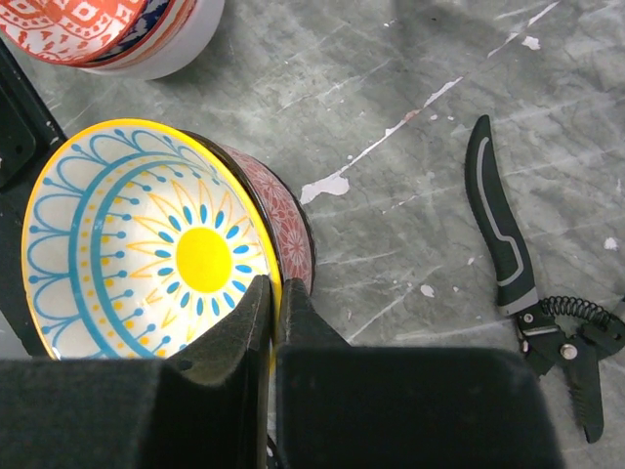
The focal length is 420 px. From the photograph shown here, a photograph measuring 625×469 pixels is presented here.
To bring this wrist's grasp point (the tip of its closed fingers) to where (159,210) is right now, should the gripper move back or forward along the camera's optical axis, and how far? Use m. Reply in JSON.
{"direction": "forward", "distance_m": 0.047}

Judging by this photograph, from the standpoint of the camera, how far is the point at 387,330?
24.9 cm

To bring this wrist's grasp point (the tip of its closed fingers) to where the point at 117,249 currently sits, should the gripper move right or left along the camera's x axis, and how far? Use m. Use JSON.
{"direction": "left", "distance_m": 0.083}

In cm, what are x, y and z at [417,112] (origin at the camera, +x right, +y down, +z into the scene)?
(5.8, -6.8, 23.8)

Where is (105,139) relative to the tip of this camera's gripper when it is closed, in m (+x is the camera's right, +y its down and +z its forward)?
(-0.067, -0.054, 0.008)

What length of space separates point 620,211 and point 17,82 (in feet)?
1.26

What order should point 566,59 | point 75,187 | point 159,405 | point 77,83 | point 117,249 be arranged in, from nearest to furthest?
point 159,405 < point 75,187 < point 117,249 < point 566,59 < point 77,83

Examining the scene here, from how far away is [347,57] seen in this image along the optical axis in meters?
0.24

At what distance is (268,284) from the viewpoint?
0.431 ft

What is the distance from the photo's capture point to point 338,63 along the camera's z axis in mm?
245

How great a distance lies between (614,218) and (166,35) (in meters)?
0.24

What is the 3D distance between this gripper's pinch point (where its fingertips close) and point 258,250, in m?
0.04

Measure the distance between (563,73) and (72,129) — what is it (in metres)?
0.30

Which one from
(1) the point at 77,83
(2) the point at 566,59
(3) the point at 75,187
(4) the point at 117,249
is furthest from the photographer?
(1) the point at 77,83

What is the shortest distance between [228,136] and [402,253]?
12.8 centimetres

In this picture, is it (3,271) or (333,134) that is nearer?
(333,134)

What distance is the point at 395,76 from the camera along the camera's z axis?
0.785ft

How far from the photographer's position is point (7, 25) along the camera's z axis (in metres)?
0.20

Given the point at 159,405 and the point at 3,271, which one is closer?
the point at 159,405

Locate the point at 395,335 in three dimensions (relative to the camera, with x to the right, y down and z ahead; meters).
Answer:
(0.048, 0.059, 0.248)

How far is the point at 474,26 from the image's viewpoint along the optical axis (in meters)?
0.23

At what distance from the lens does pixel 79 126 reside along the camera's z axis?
0.28m

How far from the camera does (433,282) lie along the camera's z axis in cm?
24.2

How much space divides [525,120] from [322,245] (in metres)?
0.13

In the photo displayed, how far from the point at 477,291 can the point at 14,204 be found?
0.32 meters

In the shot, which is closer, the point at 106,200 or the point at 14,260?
the point at 106,200

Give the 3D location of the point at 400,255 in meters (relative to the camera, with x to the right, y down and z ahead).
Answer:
(0.050, 0.012, 0.244)
